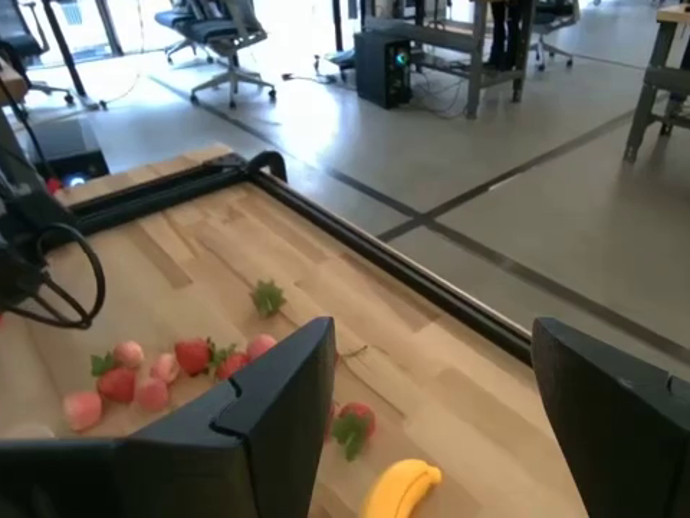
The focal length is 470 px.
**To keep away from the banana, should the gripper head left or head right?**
right

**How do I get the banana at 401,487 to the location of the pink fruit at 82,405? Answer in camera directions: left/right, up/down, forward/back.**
left by 0.274 m, up by 0.039 m, forward by 0.061 m

